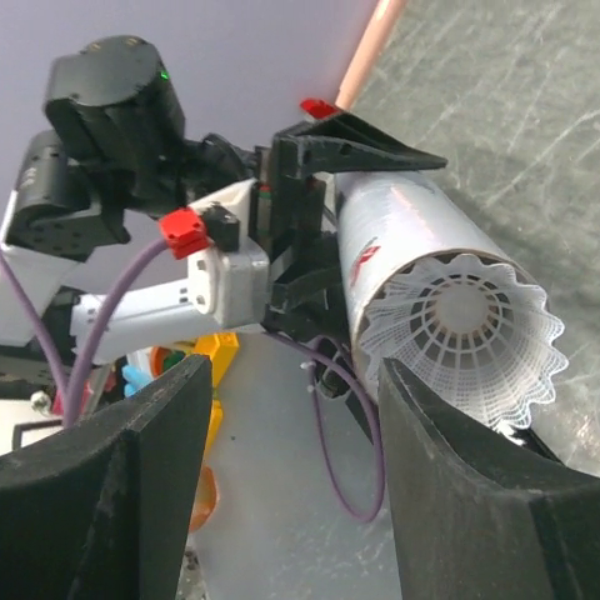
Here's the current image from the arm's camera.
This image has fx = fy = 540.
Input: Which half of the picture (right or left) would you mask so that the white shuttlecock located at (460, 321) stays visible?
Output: left
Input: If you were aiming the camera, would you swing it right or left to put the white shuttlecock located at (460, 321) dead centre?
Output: right
